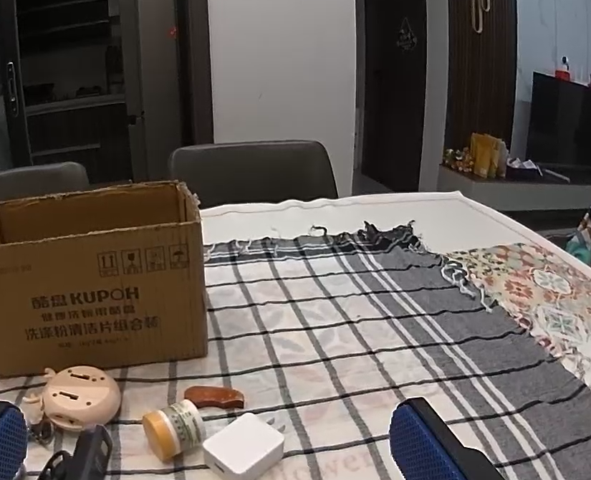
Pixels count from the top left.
Q: Say how far point [231, 77] is from point [312, 235].
Options: 25.7 inches | 40.9 inches
A: 40.9 inches
Q: Tell me how far into the scene point [538, 465] sits, measured from the camera.
Options: 22.1 inches | 12.5 inches
A: 12.5 inches
Q: What's the camera depth reading for point [537, 451]?
Options: 34.3 inches | 13.1 inches | 21.2 inches
A: 13.1 inches
